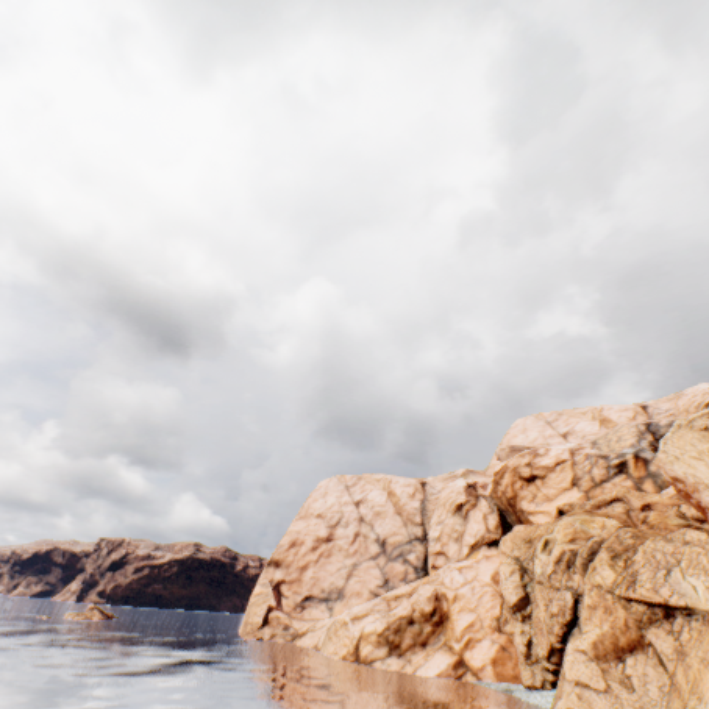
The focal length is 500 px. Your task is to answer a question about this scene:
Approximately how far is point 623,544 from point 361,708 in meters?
26.8

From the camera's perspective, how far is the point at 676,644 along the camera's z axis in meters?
38.3

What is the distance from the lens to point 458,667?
51.2m

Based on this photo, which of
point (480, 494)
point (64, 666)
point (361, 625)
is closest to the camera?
point (64, 666)

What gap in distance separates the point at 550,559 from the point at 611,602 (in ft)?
18.8

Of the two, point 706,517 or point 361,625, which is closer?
point 706,517

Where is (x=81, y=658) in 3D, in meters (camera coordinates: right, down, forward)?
(-24.84, 27.61, 42.97)

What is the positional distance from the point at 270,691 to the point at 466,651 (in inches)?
930

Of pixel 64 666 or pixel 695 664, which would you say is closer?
pixel 695 664

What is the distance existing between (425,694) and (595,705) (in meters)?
12.1

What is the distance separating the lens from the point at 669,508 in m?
53.5

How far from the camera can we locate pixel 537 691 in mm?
43730

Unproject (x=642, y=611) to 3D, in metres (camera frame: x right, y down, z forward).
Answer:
(21.31, 19.46, 40.54)

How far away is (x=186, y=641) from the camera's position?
61.2m

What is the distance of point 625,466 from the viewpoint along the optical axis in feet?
206

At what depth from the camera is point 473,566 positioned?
63.0 meters

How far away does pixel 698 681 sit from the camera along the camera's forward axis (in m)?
34.8

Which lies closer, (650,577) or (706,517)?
(650,577)

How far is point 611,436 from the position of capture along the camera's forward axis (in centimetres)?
6904

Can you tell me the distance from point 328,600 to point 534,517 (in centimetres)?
3616

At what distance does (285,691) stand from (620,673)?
79.5 feet

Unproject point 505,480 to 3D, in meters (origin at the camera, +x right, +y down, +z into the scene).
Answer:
(19.37, 16.82, 69.04)

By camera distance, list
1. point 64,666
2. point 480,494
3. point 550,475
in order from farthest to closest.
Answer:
point 480,494, point 550,475, point 64,666
